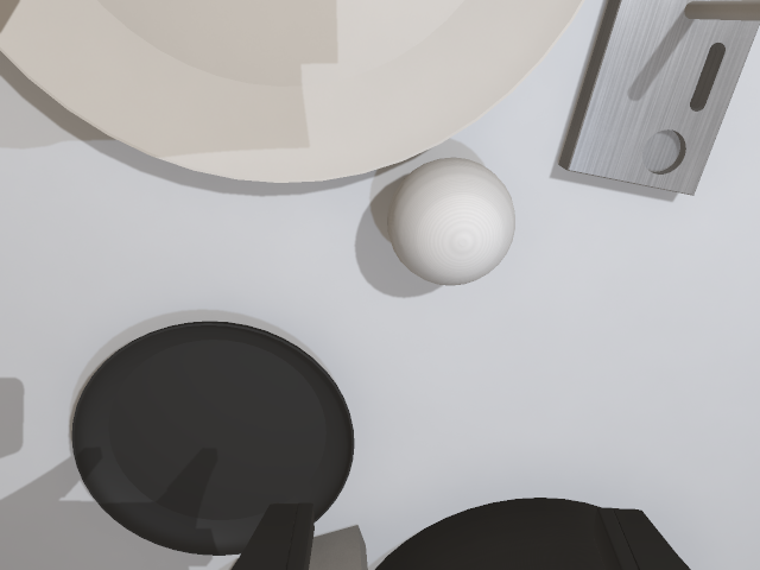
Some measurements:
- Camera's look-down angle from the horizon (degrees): 67
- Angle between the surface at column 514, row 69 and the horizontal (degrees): 30
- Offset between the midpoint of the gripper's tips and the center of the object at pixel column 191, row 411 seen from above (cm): 15.0
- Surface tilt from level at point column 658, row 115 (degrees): 0
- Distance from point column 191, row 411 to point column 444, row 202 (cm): 16.9
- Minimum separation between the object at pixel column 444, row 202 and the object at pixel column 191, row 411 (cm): 6.6
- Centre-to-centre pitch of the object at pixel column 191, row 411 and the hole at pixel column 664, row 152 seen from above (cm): 24.9
